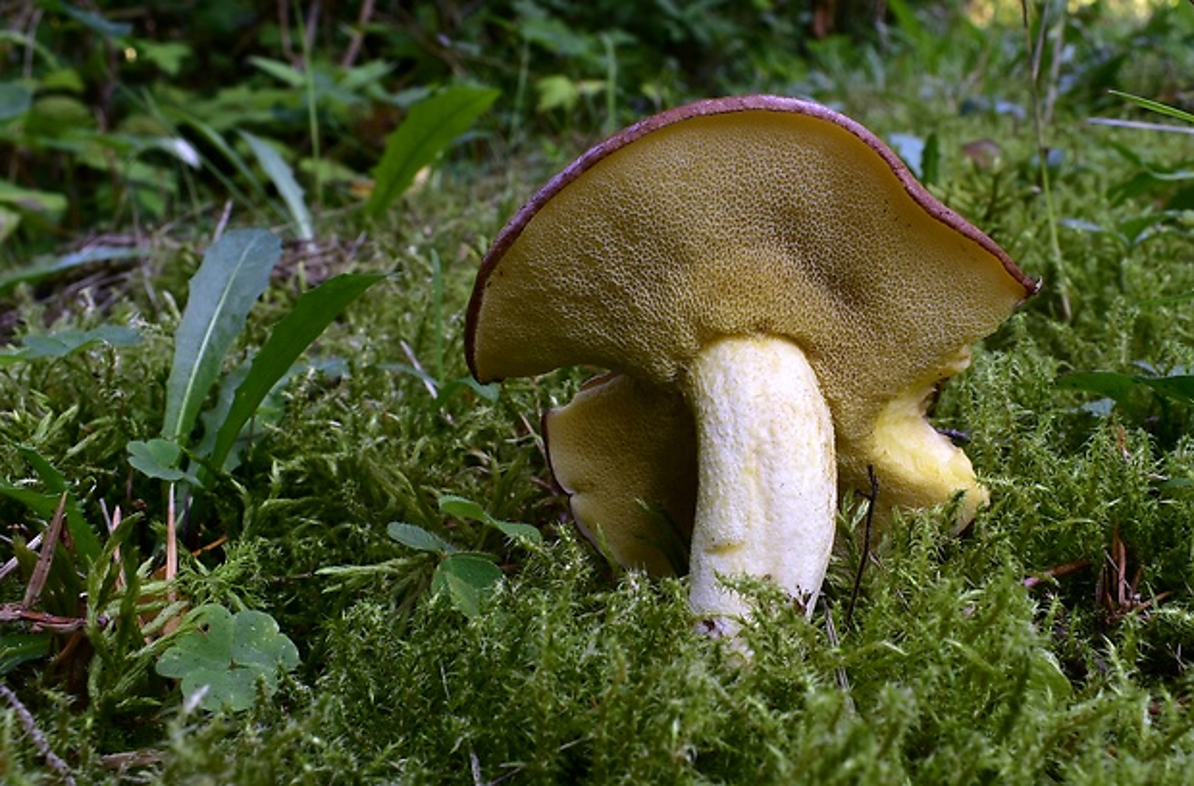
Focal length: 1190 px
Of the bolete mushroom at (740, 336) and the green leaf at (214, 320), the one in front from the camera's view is the bolete mushroom.
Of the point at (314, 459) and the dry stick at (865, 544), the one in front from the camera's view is the dry stick at (865, 544).
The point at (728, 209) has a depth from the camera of 19 cm.
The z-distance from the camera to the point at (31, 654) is 19 cm.
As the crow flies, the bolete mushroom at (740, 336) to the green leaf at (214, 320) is 11 cm.
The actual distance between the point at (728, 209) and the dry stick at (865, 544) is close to 6 cm.
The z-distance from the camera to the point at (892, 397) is 21 cm.
